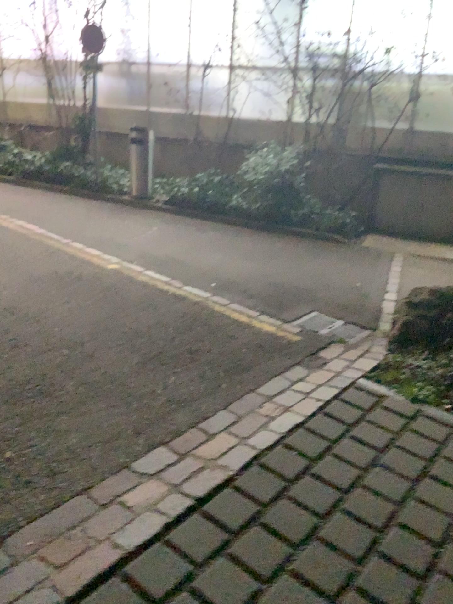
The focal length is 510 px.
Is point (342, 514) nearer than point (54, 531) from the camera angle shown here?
No

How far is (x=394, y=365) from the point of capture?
3363 millimetres

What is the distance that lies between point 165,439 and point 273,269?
2798 millimetres

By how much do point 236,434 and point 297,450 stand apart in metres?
0.31

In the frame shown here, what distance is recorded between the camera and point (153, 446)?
234cm

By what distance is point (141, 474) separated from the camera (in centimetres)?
213

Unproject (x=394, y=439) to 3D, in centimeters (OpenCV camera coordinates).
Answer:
(84, 72, 253)

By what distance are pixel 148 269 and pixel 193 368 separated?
6.32 feet

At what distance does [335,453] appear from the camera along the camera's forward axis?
2379 mm

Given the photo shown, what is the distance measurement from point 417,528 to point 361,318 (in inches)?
92.5

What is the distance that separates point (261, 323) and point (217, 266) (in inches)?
48.2

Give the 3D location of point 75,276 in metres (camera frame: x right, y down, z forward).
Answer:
(-1.34, -0.17, 4.52)

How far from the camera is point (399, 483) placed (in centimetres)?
221

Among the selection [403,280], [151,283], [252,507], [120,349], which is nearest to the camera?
[252,507]

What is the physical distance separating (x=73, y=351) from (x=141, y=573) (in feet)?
5.65

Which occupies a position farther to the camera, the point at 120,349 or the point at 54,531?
the point at 120,349

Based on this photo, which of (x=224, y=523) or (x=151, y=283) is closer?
(x=224, y=523)

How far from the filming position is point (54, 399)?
104 inches

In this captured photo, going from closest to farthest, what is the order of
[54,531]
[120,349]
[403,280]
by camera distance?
1. [54,531]
2. [120,349]
3. [403,280]

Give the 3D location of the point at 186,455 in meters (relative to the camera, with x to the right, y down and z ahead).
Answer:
(-0.18, 0.72, 2.29)

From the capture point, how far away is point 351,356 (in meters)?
3.46

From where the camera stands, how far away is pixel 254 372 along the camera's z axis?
123 inches

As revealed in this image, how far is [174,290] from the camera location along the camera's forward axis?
434cm
